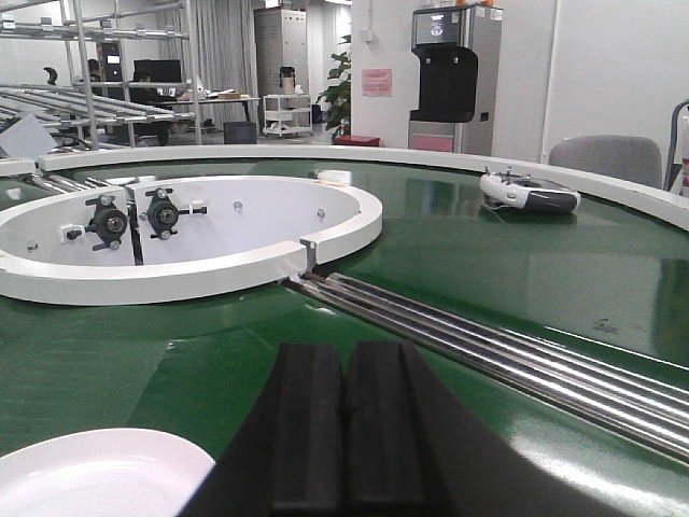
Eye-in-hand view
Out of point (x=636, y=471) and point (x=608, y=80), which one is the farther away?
point (x=608, y=80)
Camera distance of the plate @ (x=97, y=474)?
34.9 centimeters
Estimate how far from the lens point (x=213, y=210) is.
115.1 centimeters
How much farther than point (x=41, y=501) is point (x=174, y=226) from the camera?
79.4 centimeters
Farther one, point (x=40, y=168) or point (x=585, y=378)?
point (x=40, y=168)
